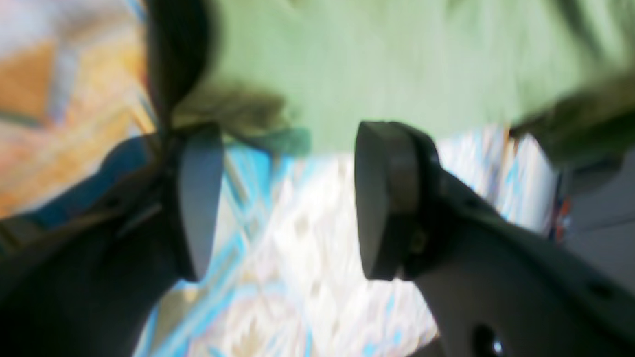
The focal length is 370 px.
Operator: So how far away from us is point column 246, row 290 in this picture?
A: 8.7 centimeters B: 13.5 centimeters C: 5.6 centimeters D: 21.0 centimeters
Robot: B
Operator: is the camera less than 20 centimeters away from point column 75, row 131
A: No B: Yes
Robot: B
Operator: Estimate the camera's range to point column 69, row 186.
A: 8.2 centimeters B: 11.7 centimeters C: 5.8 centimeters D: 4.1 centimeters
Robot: A
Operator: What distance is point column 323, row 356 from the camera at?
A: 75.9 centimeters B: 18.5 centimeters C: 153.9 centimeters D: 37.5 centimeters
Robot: B
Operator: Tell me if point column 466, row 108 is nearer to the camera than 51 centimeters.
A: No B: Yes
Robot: B
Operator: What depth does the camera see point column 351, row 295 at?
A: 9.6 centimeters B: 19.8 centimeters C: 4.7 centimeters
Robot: B
